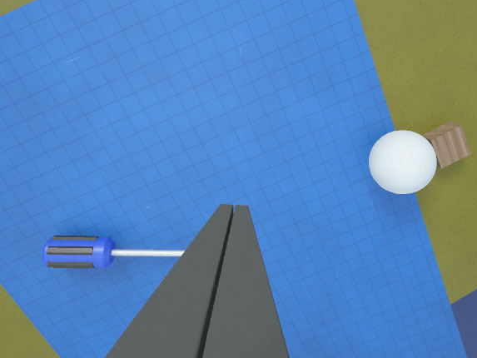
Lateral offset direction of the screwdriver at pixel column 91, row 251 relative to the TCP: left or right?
left
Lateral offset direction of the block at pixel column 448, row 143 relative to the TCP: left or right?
right
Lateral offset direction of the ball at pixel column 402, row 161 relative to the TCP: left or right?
right
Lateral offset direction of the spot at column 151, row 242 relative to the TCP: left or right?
left
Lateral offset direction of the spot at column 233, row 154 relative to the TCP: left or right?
left
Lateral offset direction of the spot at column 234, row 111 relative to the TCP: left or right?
left
